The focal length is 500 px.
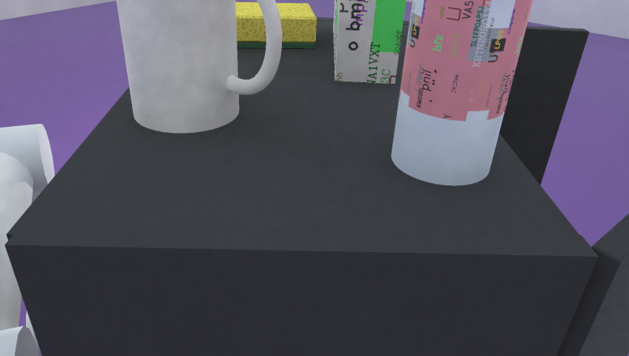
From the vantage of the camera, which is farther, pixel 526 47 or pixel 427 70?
pixel 526 47

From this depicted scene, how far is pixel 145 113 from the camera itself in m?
0.328

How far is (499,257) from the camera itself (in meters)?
0.234

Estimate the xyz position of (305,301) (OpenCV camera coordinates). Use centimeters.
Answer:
(-0.5, 6.0, 24.5)

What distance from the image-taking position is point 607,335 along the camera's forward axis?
12.46 inches

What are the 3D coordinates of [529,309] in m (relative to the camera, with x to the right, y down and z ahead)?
(0.108, 0.066, 0.252)

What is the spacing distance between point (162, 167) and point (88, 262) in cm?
7.7

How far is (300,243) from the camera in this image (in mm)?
234

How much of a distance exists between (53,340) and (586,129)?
7.647 ft

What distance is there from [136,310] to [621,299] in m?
0.268

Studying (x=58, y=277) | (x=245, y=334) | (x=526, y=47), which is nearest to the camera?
(x=58, y=277)

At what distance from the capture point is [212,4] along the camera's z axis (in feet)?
0.980

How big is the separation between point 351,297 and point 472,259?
6.0cm

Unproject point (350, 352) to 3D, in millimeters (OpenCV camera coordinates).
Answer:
(19, 92, 265)

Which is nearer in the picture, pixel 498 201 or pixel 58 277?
pixel 58 277

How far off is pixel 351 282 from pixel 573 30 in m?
0.549

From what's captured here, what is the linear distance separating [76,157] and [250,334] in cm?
14.6

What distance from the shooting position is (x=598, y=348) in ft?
1.031

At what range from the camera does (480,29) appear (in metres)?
0.242

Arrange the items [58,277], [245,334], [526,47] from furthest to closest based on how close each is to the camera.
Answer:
[526,47] > [245,334] > [58,277]

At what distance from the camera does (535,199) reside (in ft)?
0.909

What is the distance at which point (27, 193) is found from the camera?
1.956 feet
